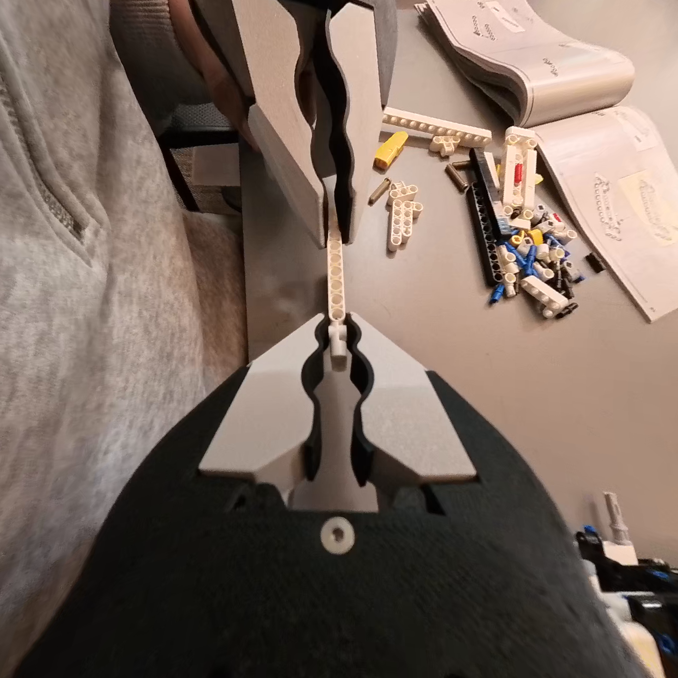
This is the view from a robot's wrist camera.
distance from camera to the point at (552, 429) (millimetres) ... 176
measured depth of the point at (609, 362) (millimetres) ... 195
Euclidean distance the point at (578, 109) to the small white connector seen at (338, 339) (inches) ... 12.8
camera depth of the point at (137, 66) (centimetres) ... 20.4
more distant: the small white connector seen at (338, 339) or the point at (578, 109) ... point at (578, 109)
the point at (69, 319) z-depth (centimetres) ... 10.9
